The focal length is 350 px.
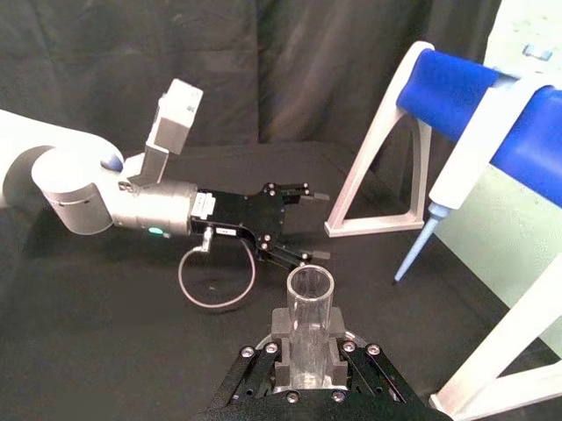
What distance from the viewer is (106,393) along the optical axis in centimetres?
31.5

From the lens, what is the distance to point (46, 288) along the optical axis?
0.410m

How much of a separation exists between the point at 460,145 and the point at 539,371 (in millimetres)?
254

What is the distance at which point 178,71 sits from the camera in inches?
26.57

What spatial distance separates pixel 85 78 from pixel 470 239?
0.933 meters

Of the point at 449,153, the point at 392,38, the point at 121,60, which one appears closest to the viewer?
the point at 121,60

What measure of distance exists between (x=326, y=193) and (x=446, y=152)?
13.93 inches

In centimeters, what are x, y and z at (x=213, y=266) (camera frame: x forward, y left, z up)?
(45.7, 8.8, -7.3)

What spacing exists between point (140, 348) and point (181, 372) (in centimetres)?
5.2

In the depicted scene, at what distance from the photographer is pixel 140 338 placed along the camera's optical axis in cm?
36.3

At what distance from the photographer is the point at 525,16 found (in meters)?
0.658

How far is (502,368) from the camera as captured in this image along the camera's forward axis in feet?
0.888

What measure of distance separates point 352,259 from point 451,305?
0.138 metres

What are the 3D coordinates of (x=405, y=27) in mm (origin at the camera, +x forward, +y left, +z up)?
(702, -256, 376)

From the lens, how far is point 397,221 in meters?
0.556

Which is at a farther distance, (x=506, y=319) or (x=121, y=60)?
(x=121, y=60)

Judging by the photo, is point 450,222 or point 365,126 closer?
point 365,126

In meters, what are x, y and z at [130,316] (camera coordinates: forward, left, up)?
(0.387, 0.168, -0.118)

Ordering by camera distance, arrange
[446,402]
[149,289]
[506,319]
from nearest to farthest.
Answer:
[506,319] → [446,402] → [149,289]

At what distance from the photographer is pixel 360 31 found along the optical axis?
2.277ft

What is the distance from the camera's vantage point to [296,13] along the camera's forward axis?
2.160ft

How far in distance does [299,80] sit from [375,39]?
174mm

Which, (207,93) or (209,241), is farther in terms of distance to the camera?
(207,93)
